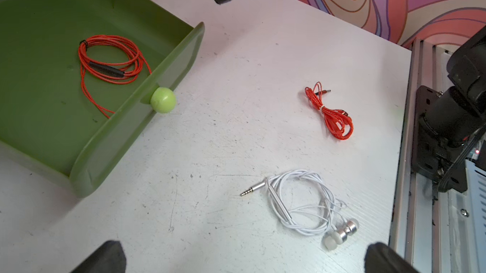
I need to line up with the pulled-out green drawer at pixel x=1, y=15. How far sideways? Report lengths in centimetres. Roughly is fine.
24 centimetres to the left, more or less.
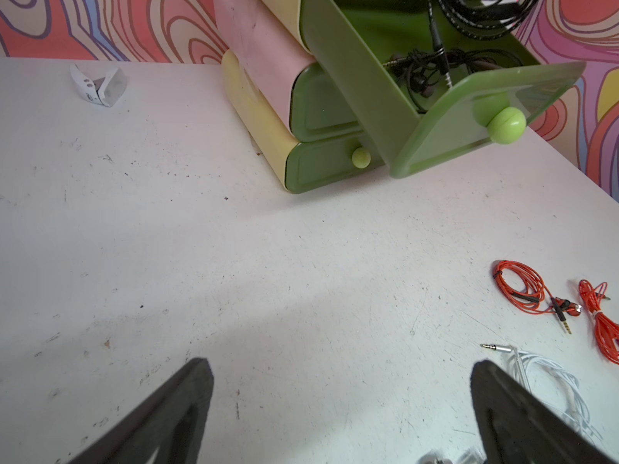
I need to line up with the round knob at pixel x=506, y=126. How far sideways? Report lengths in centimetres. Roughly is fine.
11 centimetres to the right, more or less.
